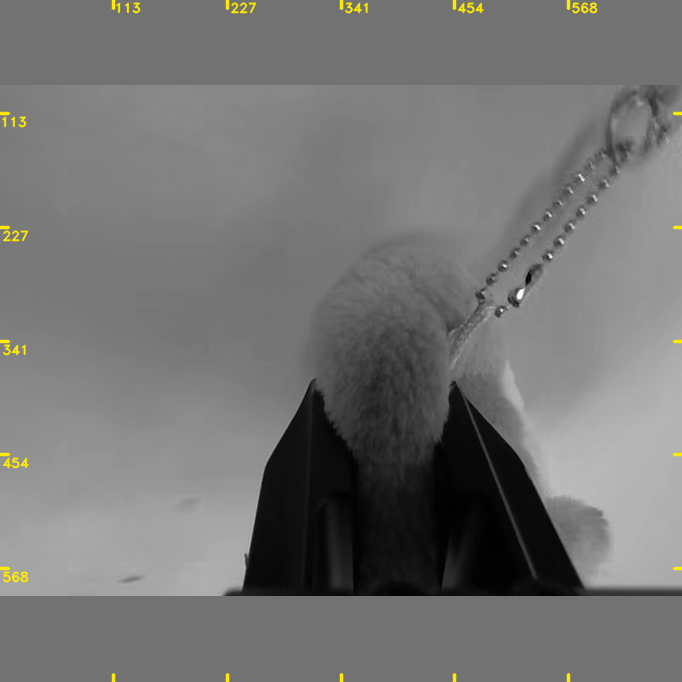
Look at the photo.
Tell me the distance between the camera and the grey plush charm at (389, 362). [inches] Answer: 2.7
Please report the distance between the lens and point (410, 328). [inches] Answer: 2.8
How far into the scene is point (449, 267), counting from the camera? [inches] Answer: 3.5
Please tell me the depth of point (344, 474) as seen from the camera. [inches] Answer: 2.4
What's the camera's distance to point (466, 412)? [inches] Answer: 2.7
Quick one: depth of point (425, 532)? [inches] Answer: 2.6
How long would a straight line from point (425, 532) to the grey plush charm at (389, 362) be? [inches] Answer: 1.1
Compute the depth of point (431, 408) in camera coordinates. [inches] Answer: 2.6
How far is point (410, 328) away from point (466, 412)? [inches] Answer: 0.7
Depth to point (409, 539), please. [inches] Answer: 2.5
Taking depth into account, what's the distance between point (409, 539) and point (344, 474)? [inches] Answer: 0.6
